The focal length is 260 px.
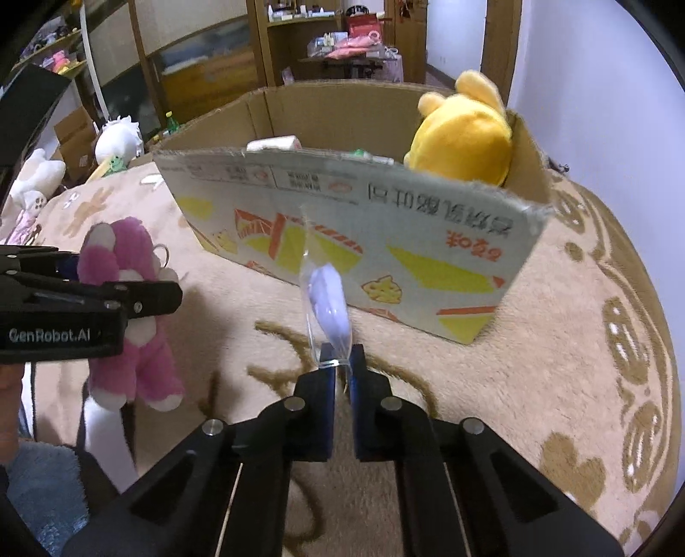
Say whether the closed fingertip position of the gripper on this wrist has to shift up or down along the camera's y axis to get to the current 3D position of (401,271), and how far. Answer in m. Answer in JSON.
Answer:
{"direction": "up", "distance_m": 0.043}

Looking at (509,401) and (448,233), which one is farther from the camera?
(509,401)

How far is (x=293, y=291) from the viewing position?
0.191 m

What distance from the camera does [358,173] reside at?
0.091 meters

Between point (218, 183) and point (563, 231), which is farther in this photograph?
point (563, 231)

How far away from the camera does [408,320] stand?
159mm

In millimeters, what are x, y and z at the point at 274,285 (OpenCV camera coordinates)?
(-51, 1, 195)

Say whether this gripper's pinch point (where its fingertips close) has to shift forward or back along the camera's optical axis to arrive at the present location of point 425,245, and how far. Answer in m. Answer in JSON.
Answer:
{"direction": "back", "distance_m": 0.024}

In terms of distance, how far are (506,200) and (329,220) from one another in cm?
7.6

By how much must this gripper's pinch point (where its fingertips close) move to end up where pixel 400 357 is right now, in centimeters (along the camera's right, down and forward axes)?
(3.4, 0.8, 2.5)

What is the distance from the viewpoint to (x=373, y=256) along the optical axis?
0.127m

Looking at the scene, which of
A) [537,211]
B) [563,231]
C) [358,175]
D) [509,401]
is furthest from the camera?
[563,231]

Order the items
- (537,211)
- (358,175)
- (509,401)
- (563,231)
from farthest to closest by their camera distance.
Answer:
1. (563,231)
2. (509,401)
3. (358,175)
4. (537,211)

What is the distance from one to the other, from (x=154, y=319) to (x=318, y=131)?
0.219 m

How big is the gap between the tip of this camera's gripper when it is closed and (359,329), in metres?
0.041

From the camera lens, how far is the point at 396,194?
91mm

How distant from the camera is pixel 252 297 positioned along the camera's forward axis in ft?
0.624

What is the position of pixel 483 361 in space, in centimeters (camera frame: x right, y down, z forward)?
(8.9, 4.9, 14.5)

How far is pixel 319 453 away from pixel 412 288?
93 millimetres

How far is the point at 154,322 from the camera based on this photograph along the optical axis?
111 millimetres

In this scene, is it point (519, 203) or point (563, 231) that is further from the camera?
point (563, 231)

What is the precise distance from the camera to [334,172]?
9.5 cm

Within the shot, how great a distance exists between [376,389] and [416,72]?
6.340ft

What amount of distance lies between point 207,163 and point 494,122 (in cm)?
17.4

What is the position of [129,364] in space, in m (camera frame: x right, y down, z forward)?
(-0.101, 0.038, 0.091)

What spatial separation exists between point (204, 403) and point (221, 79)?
4.959 ft

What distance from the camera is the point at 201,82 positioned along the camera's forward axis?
96.0cm
